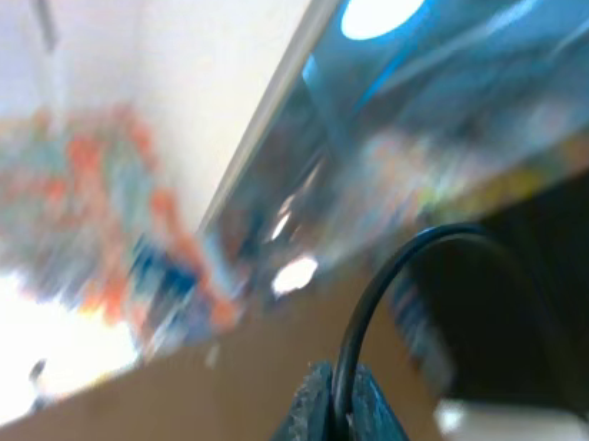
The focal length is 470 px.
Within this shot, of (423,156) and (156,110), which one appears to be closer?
(423,156)

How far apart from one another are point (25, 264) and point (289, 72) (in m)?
2.293

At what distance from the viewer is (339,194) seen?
2483 millimetres

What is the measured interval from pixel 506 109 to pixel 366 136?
672mm

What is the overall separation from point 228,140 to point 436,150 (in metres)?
1.015

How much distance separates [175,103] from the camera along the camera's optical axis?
8.618 ft

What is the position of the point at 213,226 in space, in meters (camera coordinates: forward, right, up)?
(3.085, -0.513, -0.036)

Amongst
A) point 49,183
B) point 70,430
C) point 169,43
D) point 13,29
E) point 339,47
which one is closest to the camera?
point 70,430

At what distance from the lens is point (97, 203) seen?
3399mm

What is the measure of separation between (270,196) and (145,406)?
6.807 ft

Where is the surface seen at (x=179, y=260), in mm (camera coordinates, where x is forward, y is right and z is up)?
(3362, -795, -280)

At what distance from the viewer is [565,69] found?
166.1cm

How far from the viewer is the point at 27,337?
9.819 ft

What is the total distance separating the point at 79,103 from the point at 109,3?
0.873 m

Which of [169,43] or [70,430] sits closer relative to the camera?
[70,430]

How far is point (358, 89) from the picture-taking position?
215.9cm

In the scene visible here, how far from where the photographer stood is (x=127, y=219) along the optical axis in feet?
11.148

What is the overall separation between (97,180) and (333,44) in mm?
2155

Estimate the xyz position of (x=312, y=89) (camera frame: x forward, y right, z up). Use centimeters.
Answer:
(230.2, 9.3, 65.4)

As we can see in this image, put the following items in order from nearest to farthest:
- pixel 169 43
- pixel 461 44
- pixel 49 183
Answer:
pixel 461 44 < pixel 169 43 < pixel 49 183

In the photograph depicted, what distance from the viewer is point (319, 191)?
258.1 centimetres

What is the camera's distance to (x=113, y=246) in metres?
3.329

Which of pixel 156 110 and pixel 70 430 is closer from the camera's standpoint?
pixel 70 430
